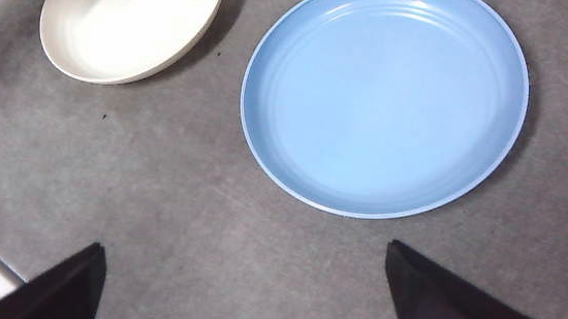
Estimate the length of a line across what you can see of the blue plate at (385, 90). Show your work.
Physical span ≈ 19.7 cm
Edge pixels: (242, 97), (528, 97)
Apparent span = 528 − 242 = 286 px
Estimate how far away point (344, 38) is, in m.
0.38
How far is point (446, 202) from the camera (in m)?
0.30
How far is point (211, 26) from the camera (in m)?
0.44
